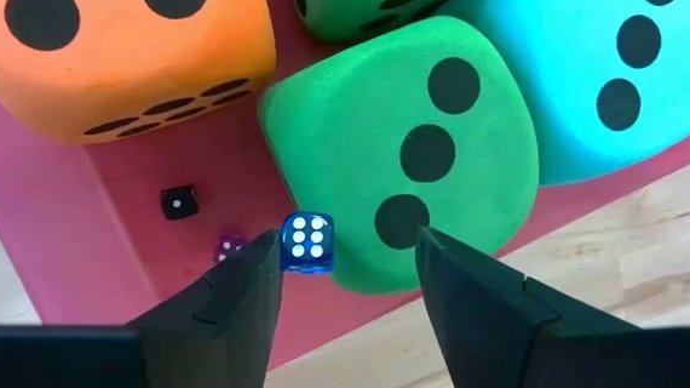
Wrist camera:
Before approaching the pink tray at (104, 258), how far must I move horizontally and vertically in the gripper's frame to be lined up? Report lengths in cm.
The alignment correction needed for the pink tray at (104, 258) in the end effector's frame is 10.9 centimetres to the left and 4.3 centimetres down.

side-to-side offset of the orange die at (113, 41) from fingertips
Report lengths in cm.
For the orange die at (113, 41): 6.2 centimetres to the left.

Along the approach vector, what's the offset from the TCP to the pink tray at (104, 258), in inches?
2.3 inches ahead.

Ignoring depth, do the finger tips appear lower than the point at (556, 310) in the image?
No.

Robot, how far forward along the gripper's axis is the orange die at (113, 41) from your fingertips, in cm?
About 0.7 centimetres.

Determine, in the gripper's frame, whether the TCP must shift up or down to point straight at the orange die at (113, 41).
In the tool frame, pointing straight at the orange die at (113, 41) requires the gripper to move up.

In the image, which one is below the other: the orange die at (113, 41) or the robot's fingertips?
In the image, the robot's fingertips are below the orange die at (113, 41).

